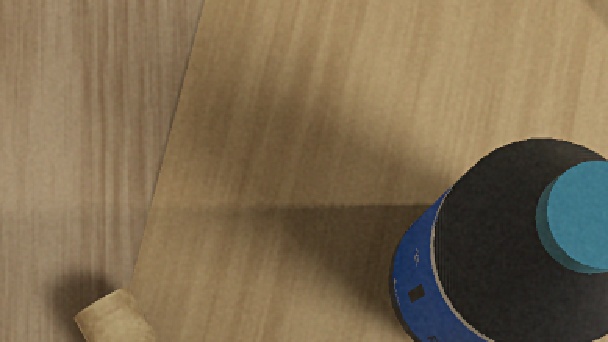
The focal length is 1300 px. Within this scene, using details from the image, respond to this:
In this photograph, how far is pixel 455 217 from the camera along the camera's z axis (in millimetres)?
413

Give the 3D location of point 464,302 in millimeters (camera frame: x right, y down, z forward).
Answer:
(50, 41, 412)

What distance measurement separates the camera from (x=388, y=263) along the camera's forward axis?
0.545m

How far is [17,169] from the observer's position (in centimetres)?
54.2

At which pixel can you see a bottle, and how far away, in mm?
(525, 255), 386 mm

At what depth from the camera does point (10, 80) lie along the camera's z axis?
0.549m

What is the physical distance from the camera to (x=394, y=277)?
1.723ft

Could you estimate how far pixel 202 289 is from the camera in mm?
538

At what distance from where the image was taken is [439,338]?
489 millimetres

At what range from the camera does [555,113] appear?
56.3 cm
